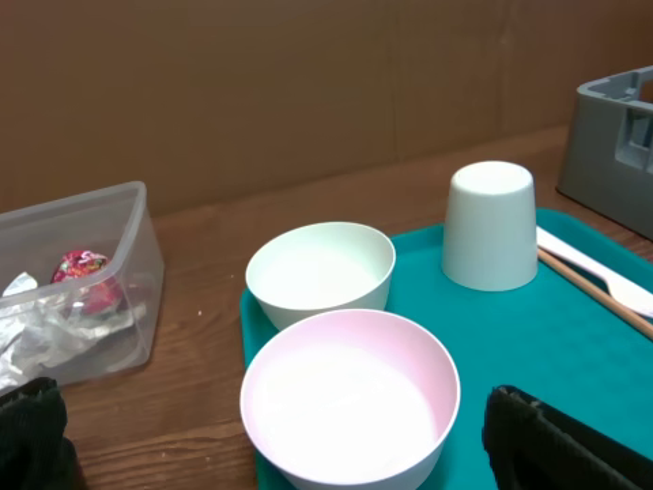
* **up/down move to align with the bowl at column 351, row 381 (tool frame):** down 13 centimeters
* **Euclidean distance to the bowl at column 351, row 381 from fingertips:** 20 centimeters
